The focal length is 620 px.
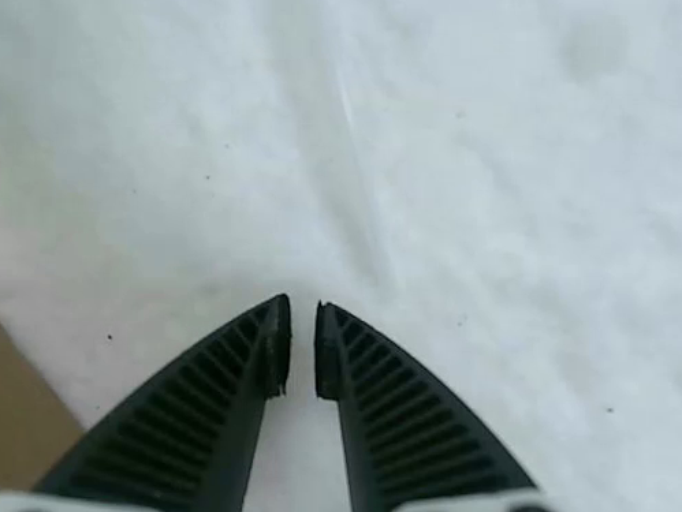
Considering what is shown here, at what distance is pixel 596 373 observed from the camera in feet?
0.443

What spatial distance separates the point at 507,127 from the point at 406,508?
0.250 ft

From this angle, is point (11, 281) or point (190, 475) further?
point (11, 281)

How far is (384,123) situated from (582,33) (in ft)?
0.130

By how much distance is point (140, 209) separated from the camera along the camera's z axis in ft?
0.445

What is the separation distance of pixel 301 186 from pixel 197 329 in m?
0.042

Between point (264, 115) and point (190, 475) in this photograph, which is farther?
point (264, 115)

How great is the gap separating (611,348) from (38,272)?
128mm

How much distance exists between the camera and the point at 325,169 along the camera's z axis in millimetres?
129

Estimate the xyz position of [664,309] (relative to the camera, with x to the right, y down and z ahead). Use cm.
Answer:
(6.6, 1.1, 13.0)

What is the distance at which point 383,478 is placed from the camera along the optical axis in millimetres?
90

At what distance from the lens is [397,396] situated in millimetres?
105

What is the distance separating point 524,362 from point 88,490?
0.299 ft

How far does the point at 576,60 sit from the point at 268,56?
0.059 meters

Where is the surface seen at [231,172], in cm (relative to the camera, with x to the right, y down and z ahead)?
(-2.3, -1.8, 13.2)

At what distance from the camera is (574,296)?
0.431 ft

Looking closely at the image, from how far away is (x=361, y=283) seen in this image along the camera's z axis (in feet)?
0.444

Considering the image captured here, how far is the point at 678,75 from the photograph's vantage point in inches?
4.65

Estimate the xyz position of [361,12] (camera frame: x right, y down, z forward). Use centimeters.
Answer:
(0.4, -4.7, 12.1)

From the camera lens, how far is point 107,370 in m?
0.147
